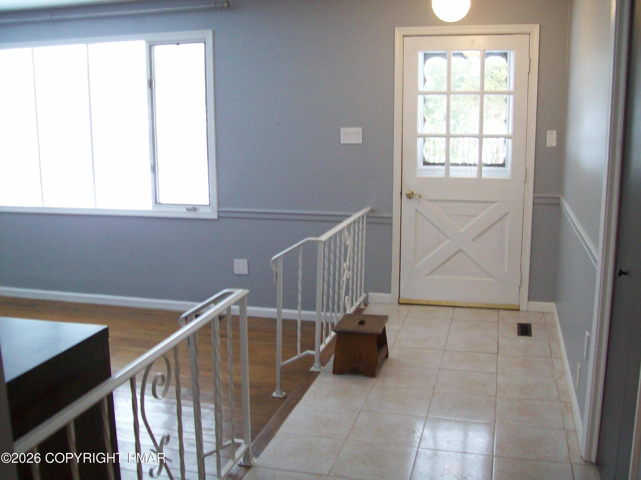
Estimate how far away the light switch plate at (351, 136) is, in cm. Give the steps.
Opposite edges: (340, 135), (362, 135)
Actual size ~ 16.7 cm
Size in pixels = 362 - 340 = 22 px
Focal length ~ 670 px
Distance = focal length * actual size / size in pixels = 670 * 16.7 / 22 = 508.6 cm
